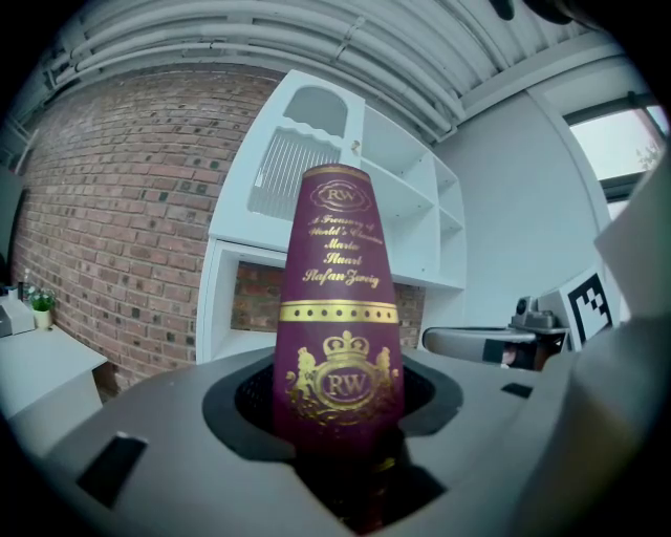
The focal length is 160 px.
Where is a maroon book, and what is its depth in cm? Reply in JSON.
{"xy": [339, 369], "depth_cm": 5.6}
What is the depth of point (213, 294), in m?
0.256
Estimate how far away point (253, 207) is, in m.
0.287
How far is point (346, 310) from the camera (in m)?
0.064
